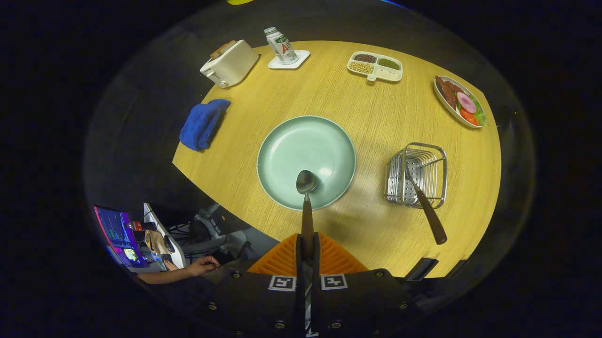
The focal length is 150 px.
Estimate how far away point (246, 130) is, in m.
0.394
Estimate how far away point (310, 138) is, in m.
0.327
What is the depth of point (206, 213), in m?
1.390
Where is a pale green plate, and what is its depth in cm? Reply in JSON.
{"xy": [282, 145], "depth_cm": 34.2}
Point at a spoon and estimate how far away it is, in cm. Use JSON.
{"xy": [305, 188], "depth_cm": 26.3}
